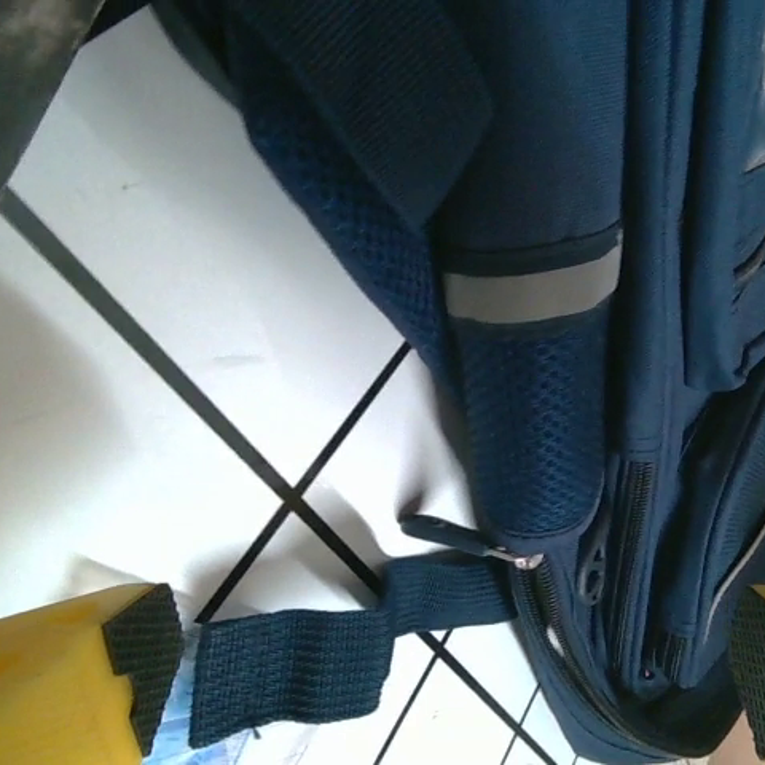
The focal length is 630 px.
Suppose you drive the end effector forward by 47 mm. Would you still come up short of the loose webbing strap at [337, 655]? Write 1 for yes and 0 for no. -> 0
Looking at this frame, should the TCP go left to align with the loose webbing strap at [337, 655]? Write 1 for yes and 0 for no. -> 1
